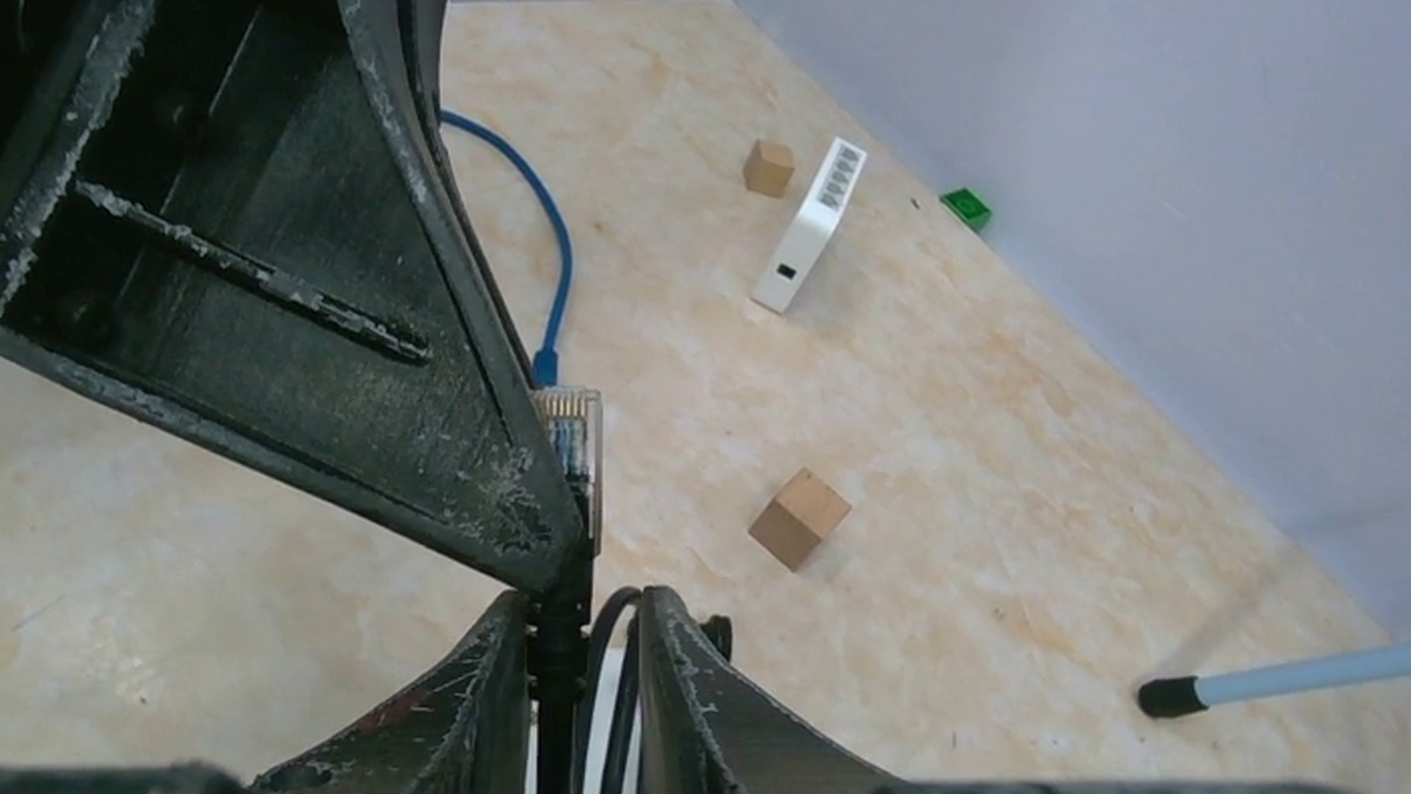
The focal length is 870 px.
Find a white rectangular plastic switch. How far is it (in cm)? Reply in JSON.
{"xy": [845, 161], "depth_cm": 51.5}
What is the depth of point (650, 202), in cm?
55.1
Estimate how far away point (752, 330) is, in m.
0.508
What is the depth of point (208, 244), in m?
0.117
